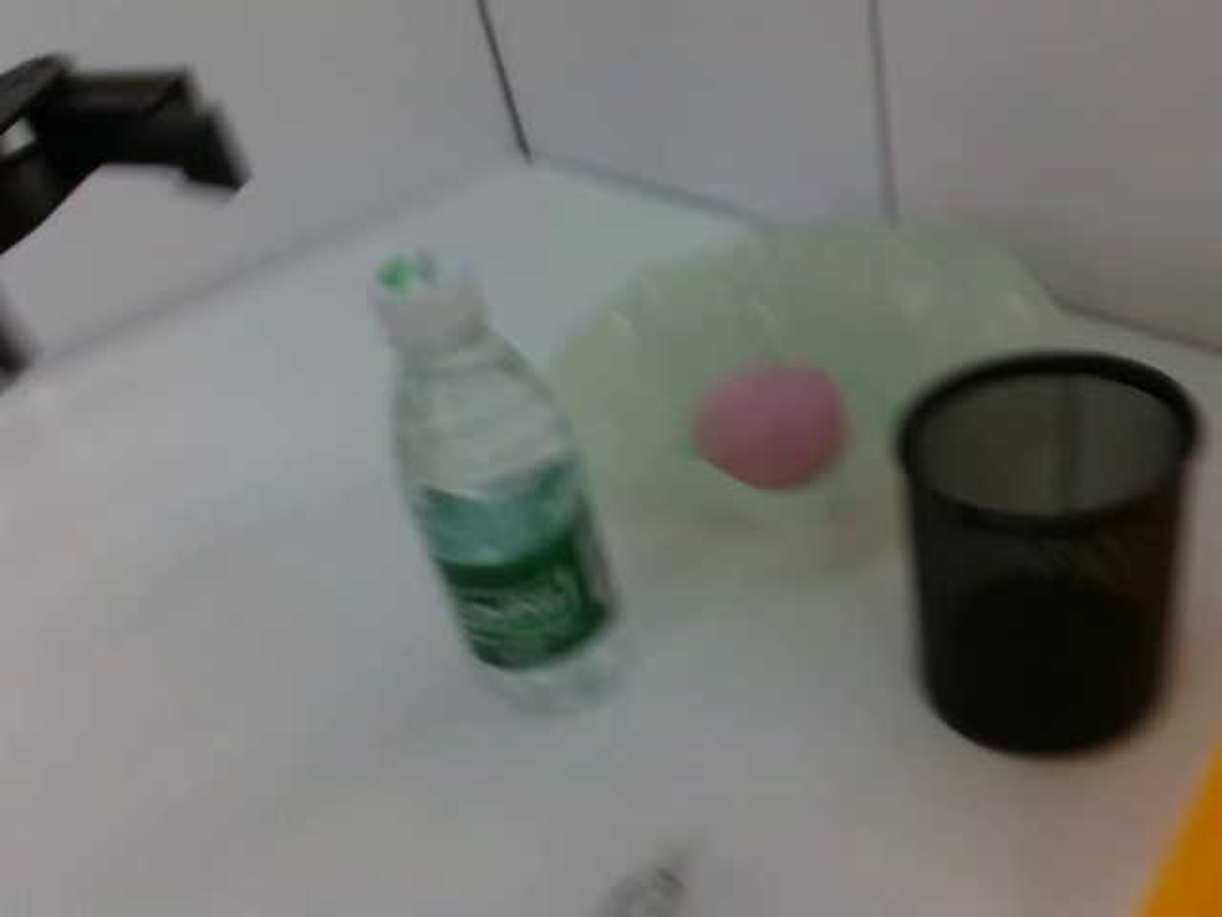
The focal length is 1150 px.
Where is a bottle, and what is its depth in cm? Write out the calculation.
Pixel: (489, 469)
Edges: (409, 505), (576, 455)
Size in pixels = √((576 − 409)² + (505 − 455)²) = 174 px
True size ≈ 5.7 cm
Distance from the camera = focal length × true size / size in pixels = 1150 × 5.7 / 174 = 37.7 cm
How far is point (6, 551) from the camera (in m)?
0.608
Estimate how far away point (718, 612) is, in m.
0.447
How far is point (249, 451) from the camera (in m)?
0.635
